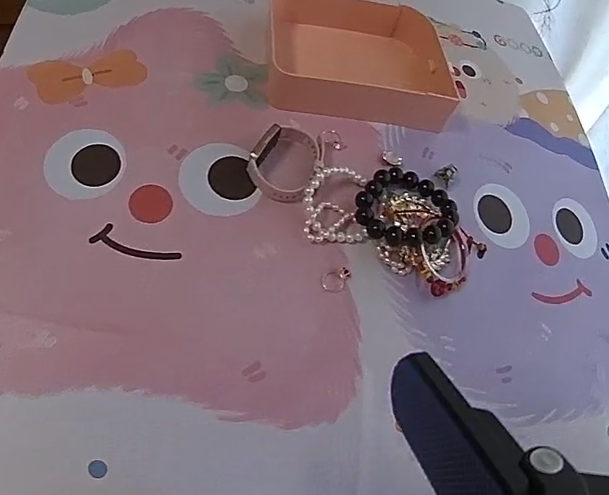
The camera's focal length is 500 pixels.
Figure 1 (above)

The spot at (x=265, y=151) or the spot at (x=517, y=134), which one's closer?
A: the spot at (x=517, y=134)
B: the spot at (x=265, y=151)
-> B
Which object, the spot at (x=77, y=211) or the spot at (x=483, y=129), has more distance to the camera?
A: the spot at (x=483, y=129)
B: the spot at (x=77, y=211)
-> A
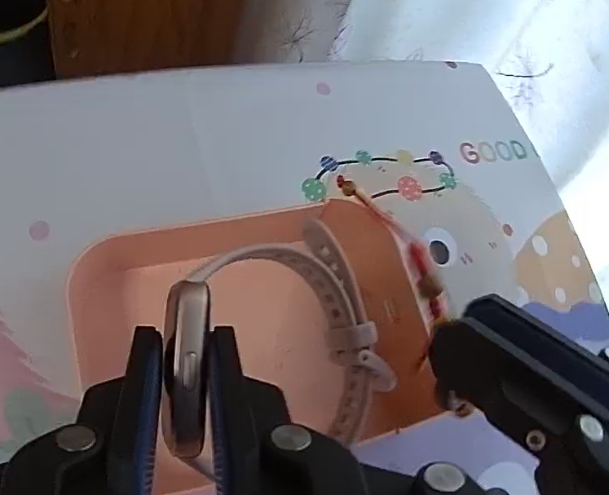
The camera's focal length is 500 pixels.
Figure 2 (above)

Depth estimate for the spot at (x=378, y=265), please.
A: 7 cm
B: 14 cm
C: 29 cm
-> C
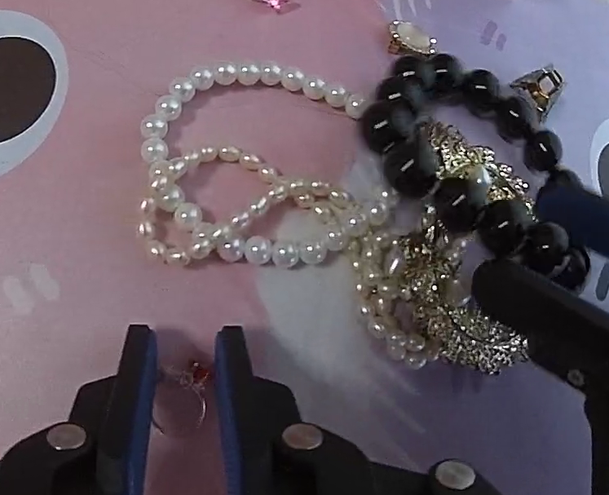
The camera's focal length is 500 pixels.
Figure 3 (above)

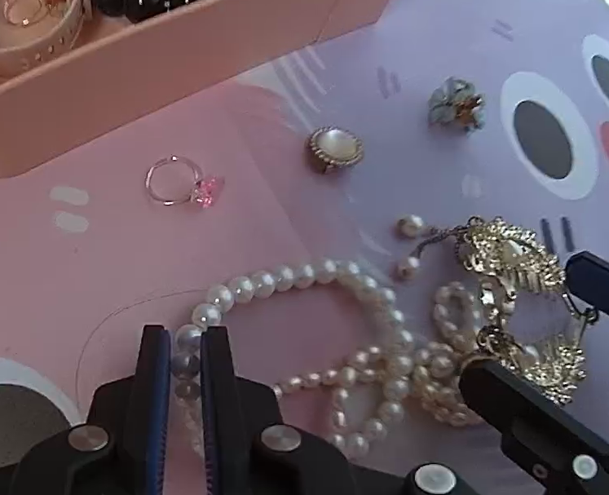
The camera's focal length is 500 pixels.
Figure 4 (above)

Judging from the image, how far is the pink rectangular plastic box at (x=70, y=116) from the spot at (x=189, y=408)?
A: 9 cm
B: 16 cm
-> A
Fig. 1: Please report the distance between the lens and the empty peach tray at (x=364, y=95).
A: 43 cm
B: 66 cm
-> A
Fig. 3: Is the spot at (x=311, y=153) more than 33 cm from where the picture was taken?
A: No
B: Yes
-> A
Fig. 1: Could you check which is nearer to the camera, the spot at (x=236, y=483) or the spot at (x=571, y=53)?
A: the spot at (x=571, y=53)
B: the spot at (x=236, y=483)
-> B
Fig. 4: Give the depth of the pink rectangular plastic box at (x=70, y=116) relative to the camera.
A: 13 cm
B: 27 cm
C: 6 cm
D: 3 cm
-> A
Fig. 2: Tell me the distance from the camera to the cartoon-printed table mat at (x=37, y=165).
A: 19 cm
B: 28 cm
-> B
